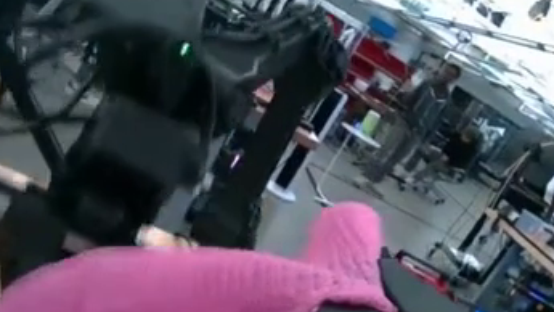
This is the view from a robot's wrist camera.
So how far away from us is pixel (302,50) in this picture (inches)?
21.0
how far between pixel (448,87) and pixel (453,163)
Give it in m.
0.778
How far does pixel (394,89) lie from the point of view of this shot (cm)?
540.9
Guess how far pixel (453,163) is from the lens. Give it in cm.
514.0
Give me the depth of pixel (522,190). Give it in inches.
158.5
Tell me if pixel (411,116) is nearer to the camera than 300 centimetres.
No.
